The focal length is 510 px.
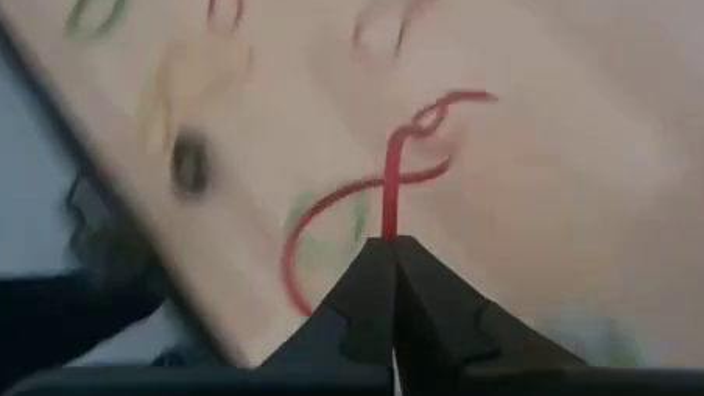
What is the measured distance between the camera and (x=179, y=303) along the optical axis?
0.422m

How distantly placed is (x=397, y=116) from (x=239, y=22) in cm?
14.8

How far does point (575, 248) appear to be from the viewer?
0.329 metres

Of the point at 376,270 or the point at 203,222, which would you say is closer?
the point at 376,270

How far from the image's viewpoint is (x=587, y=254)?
32.7 cm

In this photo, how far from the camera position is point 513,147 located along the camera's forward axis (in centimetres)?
33.6

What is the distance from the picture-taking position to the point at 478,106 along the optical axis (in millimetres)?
340

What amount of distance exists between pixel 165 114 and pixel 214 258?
0.126 m

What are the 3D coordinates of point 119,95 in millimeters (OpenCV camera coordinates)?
(-202, -88, 426)

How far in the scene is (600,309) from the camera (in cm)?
32.7

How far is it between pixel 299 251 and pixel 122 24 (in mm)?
250

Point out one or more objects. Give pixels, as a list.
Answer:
- red rubber band (391, 189)

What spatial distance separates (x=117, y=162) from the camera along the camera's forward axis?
43.2 cm

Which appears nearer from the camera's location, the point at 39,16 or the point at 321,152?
the point at 321,152

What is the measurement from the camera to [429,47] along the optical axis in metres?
0.347

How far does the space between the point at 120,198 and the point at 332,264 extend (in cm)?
20.0

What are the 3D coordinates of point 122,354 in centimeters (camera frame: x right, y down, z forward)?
(-20.2, 13.7, 44.4)
